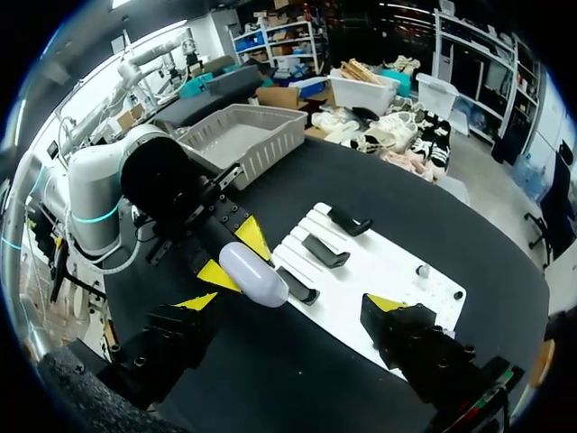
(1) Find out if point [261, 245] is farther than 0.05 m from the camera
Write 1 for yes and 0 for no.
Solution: 1
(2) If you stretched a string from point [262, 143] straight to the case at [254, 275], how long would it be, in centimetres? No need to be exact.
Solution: 32 cm.
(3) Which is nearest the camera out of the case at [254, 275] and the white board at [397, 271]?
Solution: The case.
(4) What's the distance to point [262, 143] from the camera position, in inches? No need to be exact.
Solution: 14 in.
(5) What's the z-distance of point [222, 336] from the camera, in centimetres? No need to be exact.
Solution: 23 cm.
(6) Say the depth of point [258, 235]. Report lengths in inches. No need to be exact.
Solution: 5 in.
